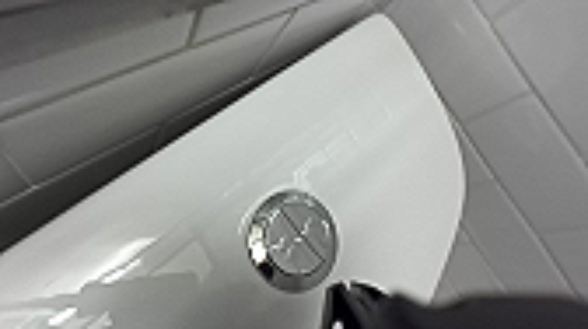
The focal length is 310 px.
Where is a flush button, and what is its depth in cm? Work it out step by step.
Location: (288, 239)
Edges: (260, 209), (324, 274)
Size in the image = √((324 - 260)² + (274 - 209)²) = 91 px
Physical size ≈ 5.9 cm
Depth = focal length · physical size / size in the image = 310 · 5.9 / 91 = 20.1 cm
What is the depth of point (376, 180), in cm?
24.7
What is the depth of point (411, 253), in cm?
24.1
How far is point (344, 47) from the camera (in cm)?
27.9
